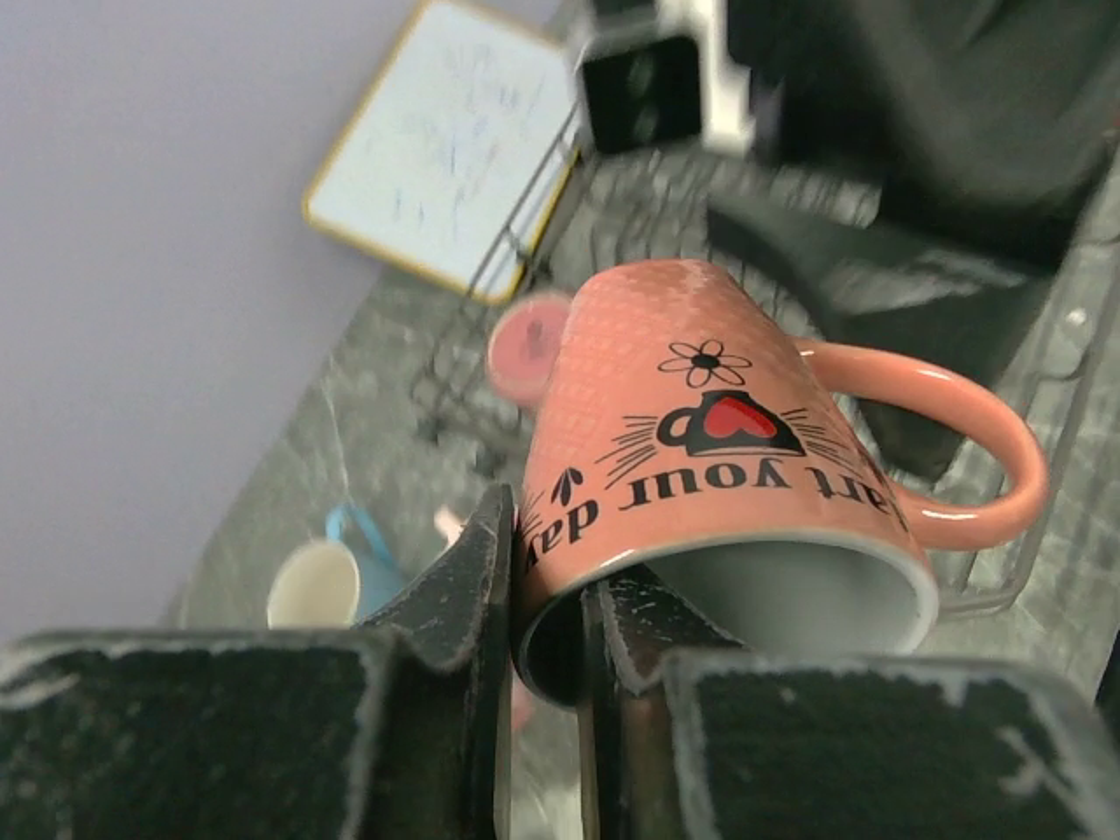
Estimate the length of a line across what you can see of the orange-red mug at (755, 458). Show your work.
Real span ≈ 9.8 cm
Opposite edges: (523, 492), (1020, 421)
Apparent span = √((1020 - 523)² + (492 - 421)²) = 502 px
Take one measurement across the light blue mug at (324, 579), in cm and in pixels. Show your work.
Real span ≈ 10.5 cm
Opposite edges: (268, 618), (384, 540)
Apparent span = √((384 - 268)² + (618 - 540)²) = 140 px
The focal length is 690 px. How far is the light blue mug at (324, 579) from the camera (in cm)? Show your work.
Distance = focal length × real span / apparent span = 690 × 10.5 / 140 = 51.8 cm
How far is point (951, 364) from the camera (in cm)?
16.1
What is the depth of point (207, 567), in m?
0.688
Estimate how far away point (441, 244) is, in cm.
64.4
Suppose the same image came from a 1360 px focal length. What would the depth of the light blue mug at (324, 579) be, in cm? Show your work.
Distance = focal length × real span / apparent span = 1360 × 10.5 / 140 = 102.0 cm
